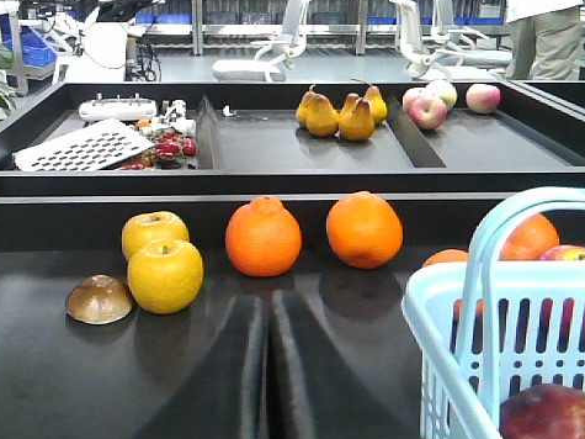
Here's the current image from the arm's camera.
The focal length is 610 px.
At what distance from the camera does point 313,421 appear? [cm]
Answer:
~7.8 cm
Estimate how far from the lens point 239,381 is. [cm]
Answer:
~8.7 cm
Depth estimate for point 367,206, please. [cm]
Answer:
~74.3 cm
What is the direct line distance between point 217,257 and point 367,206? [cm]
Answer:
~20.3 cm
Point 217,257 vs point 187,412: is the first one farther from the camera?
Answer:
yes
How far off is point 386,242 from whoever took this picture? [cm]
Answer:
~73.3 cm
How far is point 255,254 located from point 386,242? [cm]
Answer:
~15.6 cm
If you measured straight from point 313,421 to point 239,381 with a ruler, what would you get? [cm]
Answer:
~1.4 cm
